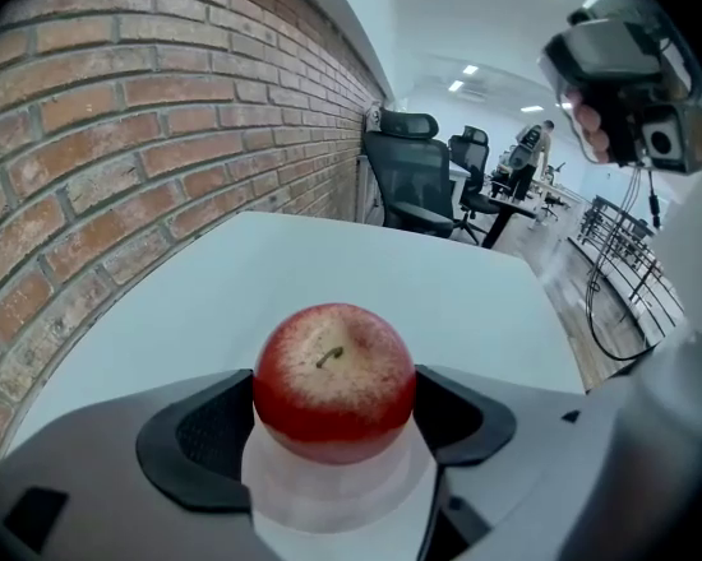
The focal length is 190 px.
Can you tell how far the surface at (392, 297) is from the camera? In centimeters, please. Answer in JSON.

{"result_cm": 20.9}

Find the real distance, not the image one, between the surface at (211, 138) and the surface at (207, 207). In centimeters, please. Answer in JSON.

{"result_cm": 13.7}

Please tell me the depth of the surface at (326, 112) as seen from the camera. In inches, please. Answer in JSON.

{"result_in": 25.7}

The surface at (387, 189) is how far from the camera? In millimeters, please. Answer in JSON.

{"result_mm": 822}

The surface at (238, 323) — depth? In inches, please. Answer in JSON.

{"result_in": 6.8}

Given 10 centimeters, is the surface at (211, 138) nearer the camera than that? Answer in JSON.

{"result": false}

